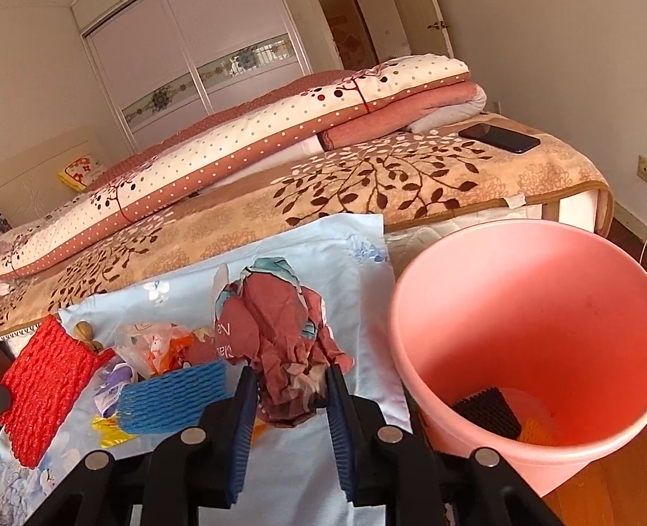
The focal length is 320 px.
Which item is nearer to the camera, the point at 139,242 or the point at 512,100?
the point at 139,242

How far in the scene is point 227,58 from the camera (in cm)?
217.7

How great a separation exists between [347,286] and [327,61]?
9.832 ft

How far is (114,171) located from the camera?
5.092 feet

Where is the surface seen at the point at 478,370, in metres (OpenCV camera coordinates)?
(0.183, 0.119, 0.331)

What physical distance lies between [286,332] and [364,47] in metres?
3.70

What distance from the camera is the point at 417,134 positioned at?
621 millimetres

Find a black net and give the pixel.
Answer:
[486,411]

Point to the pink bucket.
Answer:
[609,264]

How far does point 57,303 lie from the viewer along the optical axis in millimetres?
546

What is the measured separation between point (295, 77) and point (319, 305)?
263.5 cm

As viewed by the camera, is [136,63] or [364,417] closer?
[364,417]

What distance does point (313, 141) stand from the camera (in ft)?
2.12

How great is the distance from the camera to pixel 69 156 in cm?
163.8

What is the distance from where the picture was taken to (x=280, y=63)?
7.302 ft

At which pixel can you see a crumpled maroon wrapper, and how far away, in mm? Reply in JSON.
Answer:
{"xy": [279, 343], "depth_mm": 126}

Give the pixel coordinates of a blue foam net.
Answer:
(174, 403)

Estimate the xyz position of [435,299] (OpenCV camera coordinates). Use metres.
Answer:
(0.099, 0.030, 0.270)

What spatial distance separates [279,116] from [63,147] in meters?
2.05

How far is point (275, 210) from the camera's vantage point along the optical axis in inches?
19.69

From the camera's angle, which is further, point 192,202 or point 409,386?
point 192,202
